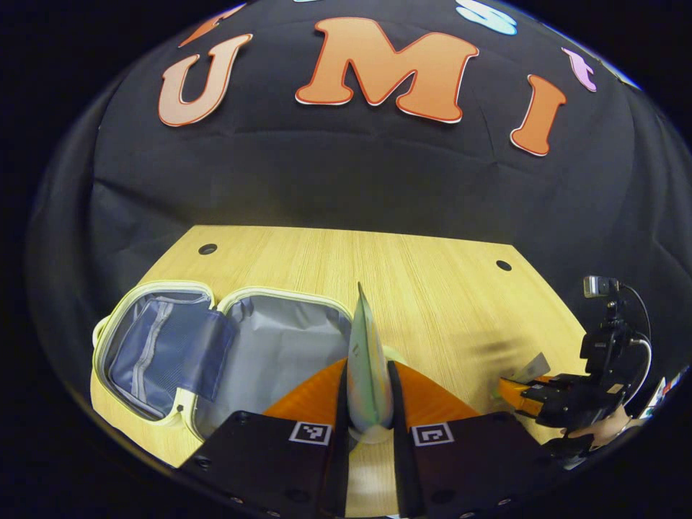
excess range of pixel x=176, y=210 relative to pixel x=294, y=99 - 9.2 in
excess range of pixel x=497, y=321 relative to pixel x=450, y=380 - 4.5 in
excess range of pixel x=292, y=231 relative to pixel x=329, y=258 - 4.4 in
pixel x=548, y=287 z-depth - 20.6 in
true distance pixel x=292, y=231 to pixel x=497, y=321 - 25.4 in
